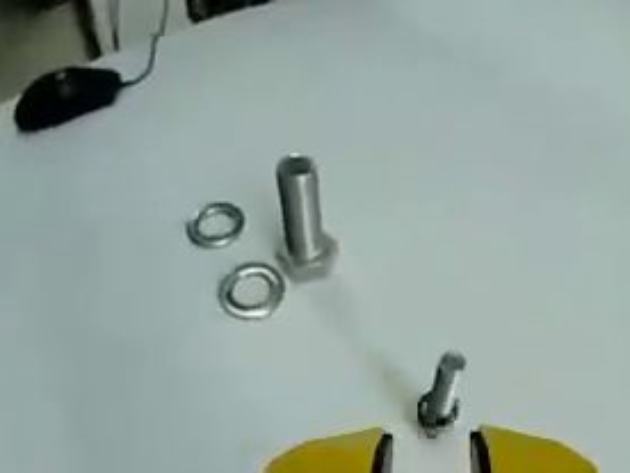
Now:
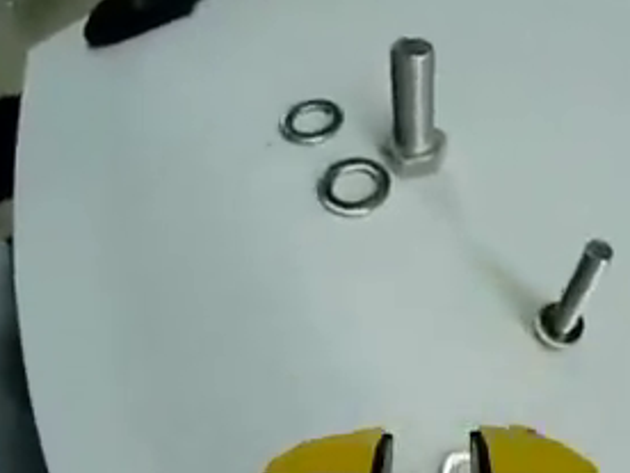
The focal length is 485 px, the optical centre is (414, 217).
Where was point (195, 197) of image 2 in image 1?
[112, 295]
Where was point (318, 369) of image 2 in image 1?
[222, 458]
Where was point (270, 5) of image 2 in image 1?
[186, 99]
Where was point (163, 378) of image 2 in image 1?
[89, 462]
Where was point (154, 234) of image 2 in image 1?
[76, 329]
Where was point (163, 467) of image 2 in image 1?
out of view
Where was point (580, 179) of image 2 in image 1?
[464, 276]
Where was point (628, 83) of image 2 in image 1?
[520, 175]
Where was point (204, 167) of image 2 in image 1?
[120, 266]
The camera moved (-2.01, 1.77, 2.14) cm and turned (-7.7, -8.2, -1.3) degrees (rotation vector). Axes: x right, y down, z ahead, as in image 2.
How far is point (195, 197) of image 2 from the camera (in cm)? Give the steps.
Same point in image 1: (112, 295)
Lens distortion: too large to triangulate
Depth ≈ 23.1 cm
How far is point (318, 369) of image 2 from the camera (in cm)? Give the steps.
Same point in image 1: (222, 458)
Lens distortion: too large to triangulate
Depth ≈ 17.8 cm
